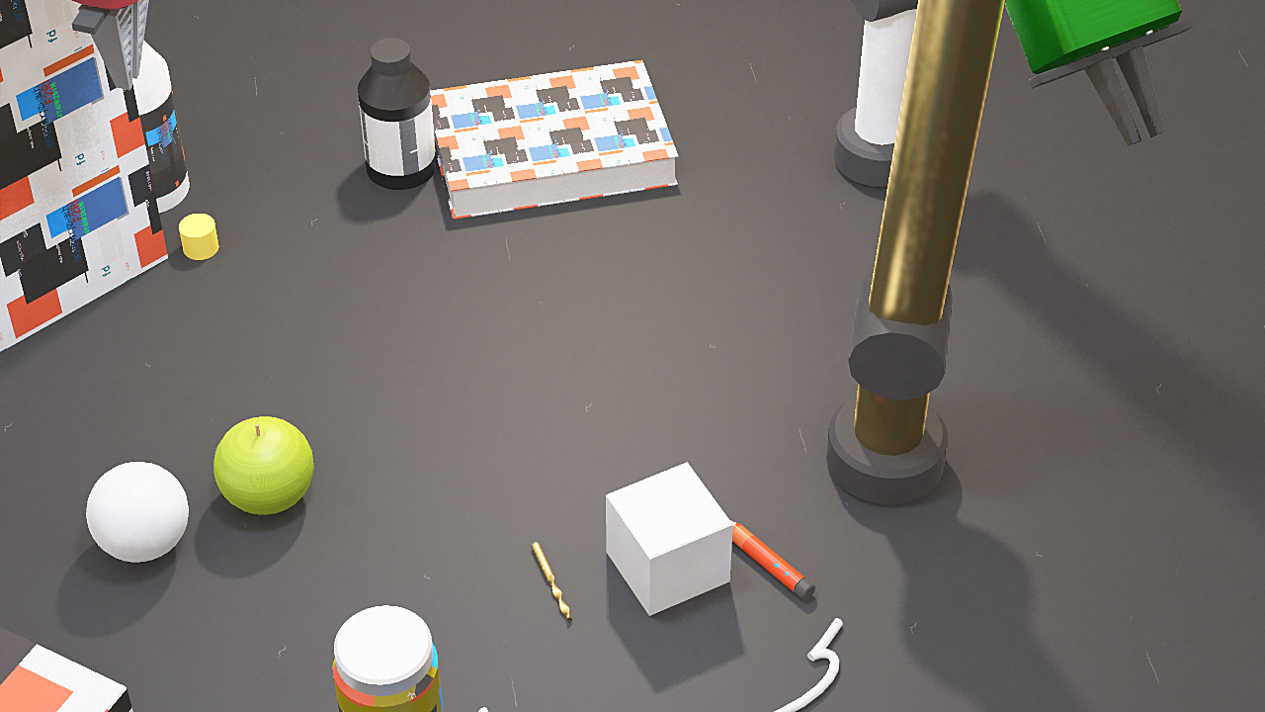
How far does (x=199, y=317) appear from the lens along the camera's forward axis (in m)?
1.68

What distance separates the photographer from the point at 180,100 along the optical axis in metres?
1.85

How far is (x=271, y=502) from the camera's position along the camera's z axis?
1.51 m

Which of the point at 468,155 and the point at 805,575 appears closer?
the point at 805,575

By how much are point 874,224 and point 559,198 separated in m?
0.25

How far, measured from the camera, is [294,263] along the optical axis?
5.632 feet

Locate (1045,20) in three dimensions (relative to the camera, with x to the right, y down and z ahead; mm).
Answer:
(252, -205, 1375)

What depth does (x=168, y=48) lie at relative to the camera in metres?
1.90

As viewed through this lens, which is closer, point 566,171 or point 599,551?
point 599,551

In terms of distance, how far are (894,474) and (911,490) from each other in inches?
0.87

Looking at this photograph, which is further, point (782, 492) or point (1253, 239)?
point (1253, 239)

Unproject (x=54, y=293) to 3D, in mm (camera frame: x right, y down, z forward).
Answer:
(-425, -46, 1656)

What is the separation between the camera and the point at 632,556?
1470mm

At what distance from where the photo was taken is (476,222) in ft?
5.74

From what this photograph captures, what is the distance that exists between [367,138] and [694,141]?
0.26 m

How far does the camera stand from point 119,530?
4.823 feet

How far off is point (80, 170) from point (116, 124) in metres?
0.04
